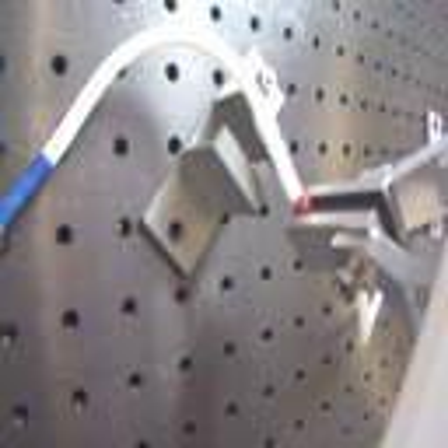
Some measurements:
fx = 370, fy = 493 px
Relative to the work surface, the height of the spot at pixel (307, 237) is 5.6 cm.
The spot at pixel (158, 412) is 0.0 cm above the work surface.
